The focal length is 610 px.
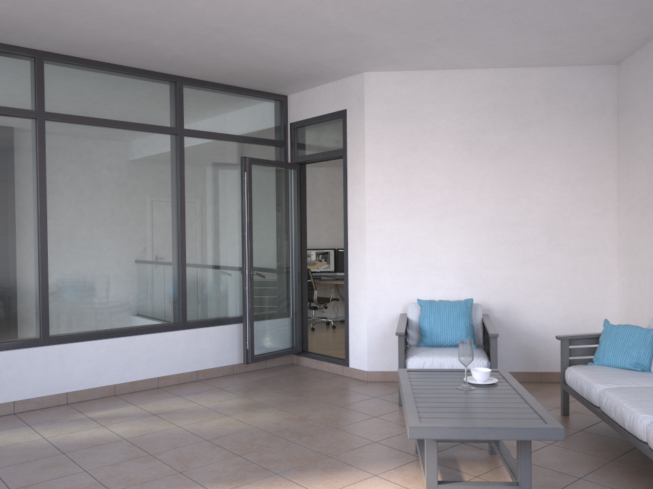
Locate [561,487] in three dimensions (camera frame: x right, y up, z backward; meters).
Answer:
(1.26, -1.30, -3.21)

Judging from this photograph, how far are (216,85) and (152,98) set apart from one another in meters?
0.69

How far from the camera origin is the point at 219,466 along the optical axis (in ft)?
11.8

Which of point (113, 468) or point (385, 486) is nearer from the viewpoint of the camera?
point (385, 486)

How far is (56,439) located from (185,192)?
252 cm

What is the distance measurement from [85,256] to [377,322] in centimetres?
266

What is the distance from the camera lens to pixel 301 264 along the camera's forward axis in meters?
6.55

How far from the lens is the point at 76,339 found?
512 centimetres

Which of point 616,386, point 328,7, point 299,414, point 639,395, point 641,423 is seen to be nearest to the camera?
point 641,423

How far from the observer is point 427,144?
5.62m

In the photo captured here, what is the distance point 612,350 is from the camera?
4.27m

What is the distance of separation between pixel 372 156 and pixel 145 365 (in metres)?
2.82

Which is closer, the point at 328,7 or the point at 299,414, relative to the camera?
the point at 328,7

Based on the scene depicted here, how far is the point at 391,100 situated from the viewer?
5644 mm

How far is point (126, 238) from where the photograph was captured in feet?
17.8

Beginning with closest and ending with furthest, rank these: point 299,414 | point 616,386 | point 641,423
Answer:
point 641,423 → point 616,386 → point 299,414

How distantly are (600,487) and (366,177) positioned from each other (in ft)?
10.9

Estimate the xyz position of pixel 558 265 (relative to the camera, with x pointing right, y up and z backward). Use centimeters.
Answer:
(213, -19, -553)

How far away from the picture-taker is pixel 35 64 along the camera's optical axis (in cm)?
494

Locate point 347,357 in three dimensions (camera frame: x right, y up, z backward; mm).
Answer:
(200, -1103, -5898)

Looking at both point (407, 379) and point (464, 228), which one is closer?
point (407, 379)

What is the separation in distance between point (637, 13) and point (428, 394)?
305 centimetres

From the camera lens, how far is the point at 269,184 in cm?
615
